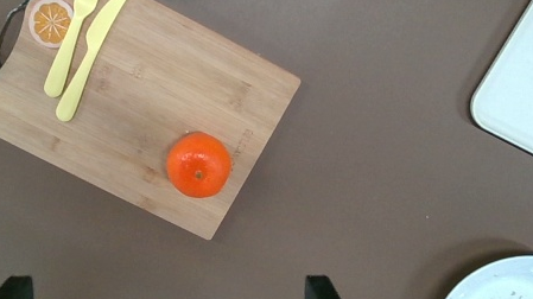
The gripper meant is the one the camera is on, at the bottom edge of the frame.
Q1. the move, not forward, that aims the claw at the wooden cutting board near <167, 77> (millimeters)? A rough figure will do. Answer in a sentence.
A1. The in-plane displacement between the gripper axis and the wooden cutting board near <167, 77> amounts to 29mm left and 69mm up.

Q2. What's the approach distance from the fingertips to the wooden cutting board near <167, 77> (millimeters)? A rough figure will do. Answer in a sentence.
A2. Looking down the gripper's axis, the fingertips are behind the wooden cutting board near <167, 77> by 397mm.

Q3. Estimate how much forward motion is left before the fingertips draw even with the orange near <200, 165>. I need it in millimeters. A rough figure will do. Answer in a sentence.
A3. The remaining forward travel before the fingers are even with the orange near <200, 165> is 348mm.

Q4. How much left-right adjustment before the fingers are lined up with the orange near <200, 165> (millimeters)? A rough figure will do. Answer in a sentence.
A4. The left/right gap between the gripper fingers and the orange near <200, 165> measures 10mm right.

